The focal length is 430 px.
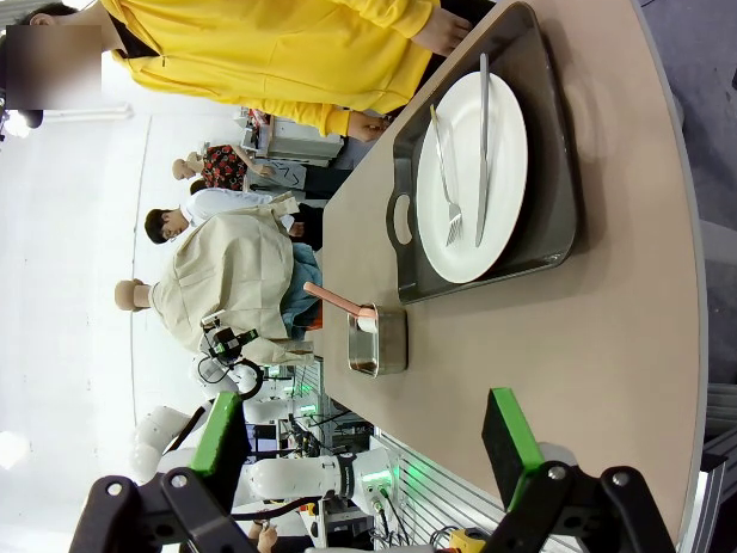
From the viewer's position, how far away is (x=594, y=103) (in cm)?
33.1

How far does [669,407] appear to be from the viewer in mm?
251

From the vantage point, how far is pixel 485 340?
497mm

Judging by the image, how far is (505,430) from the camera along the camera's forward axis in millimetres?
113

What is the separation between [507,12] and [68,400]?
4.544 meters

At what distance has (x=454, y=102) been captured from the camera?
20.90 inches

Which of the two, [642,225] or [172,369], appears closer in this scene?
[642,225]

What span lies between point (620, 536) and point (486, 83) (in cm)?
46.8

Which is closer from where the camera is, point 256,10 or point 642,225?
point 642,225

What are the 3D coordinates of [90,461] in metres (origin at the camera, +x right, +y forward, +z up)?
(-2.778, 3.402, -1.821)

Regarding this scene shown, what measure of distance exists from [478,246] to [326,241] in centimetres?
88.5

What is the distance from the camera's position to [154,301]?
183.9cm

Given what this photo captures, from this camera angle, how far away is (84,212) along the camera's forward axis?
356.0cm

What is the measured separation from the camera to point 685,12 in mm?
873

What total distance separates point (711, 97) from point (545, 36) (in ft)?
3.107

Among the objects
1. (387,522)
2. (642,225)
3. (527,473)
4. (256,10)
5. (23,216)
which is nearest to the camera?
(527,473)

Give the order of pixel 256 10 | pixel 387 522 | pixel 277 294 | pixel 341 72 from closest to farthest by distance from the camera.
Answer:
pixel 256 10
pixel 341 72
pixel 387 522
pixel 277 294

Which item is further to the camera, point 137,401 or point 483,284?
point 137,401

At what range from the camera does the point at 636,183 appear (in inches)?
11.50

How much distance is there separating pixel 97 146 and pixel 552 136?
4496 millimetres

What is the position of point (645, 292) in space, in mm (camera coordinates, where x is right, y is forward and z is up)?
(211, 283, -11)

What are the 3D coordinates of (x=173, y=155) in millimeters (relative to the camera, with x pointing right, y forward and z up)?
(-1924, 3886, 1199)

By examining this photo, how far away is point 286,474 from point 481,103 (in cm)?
97.9
